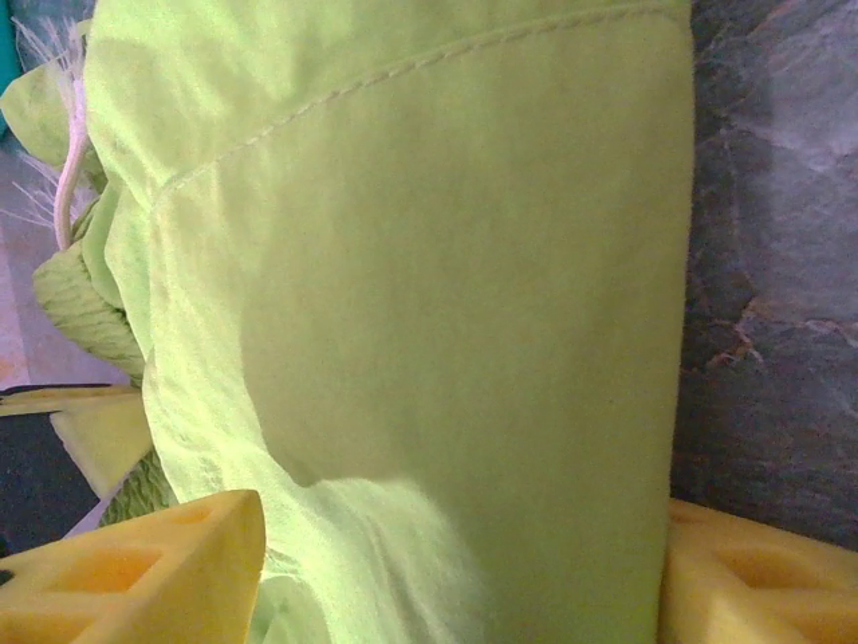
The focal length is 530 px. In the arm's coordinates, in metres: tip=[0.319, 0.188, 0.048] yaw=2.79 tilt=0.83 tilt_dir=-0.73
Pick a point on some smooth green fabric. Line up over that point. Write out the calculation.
Smooth green fabric: pixel (429, 309)
Spot straight below the gripper: (436, 514)
Offset right in the image ≈ 0.009 m
Offset up in the image ≈ 0.039 m
Image right, in the arm's axes = (cos(yaw), sin(yaw)) = (cos(2.79), sin(2.79)) = (-0.939, 0.344)
Image up, in the arm's axes = (-sin(yaw), cos(yaw)) = (-0.344, -0.939)
Move = offset right · image right + offset up · image up = 0.009 · (-0.939, 0.344) + 0.039 · (-0.344, -0.939) = (-0.022, -0.034) m
Goal = tip + move = (0.319, 0.188) + (-0.022, -0.034) = (0.297, 0.154) m
Length of the move = √((-0.022)² + (-0.034)²) = 0.040 m
Lined up to begin with (within 0.02 m)? 0.040 ≥ 0.02, so no
